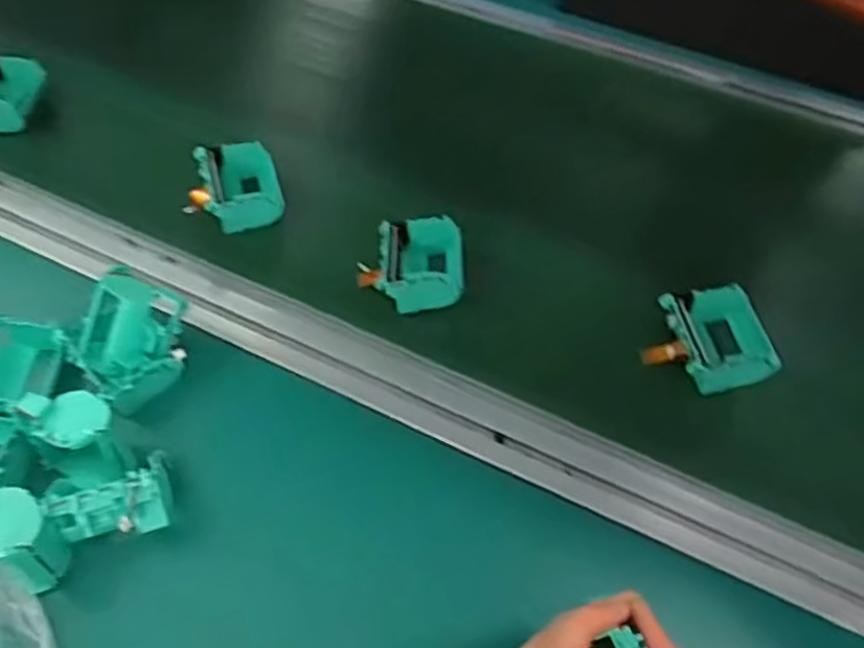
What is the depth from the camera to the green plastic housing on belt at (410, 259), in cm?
53.8
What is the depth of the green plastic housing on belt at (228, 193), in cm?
58.5
